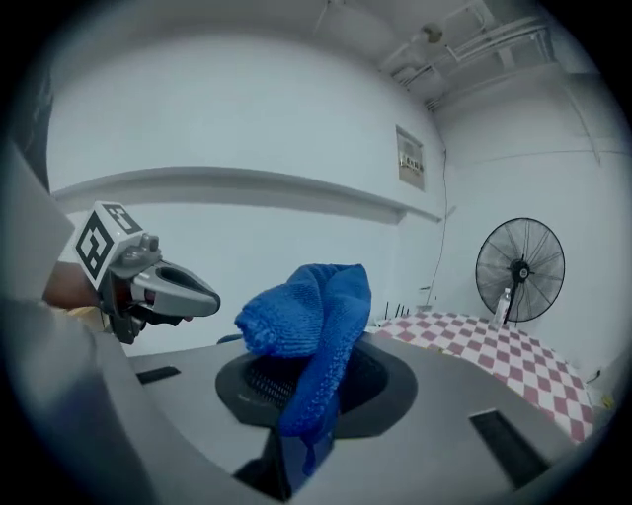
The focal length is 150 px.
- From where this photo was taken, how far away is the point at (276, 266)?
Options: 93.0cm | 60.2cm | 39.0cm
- 93.0cm
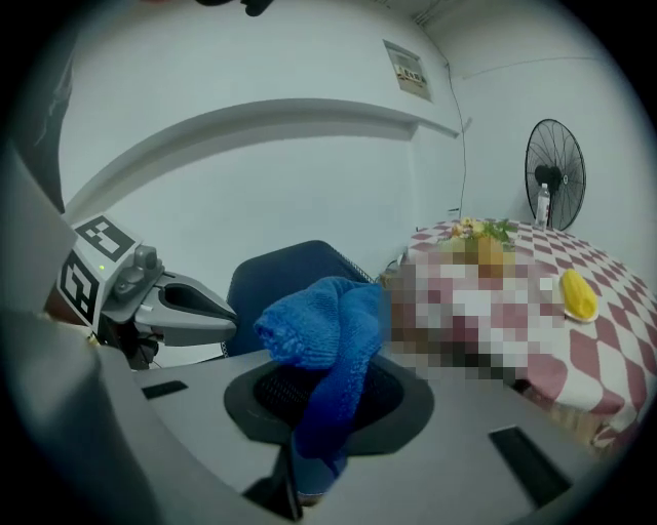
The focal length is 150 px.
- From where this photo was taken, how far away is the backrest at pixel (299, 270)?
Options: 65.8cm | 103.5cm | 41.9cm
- 41.9cm
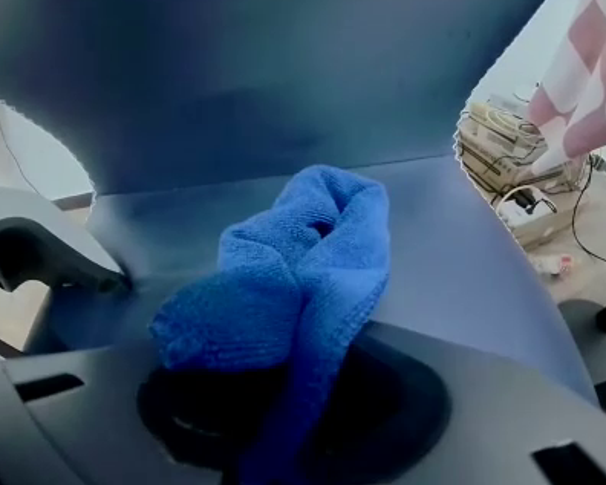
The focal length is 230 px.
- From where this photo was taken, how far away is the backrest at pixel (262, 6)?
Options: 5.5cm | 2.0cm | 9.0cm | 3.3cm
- 9.0cm
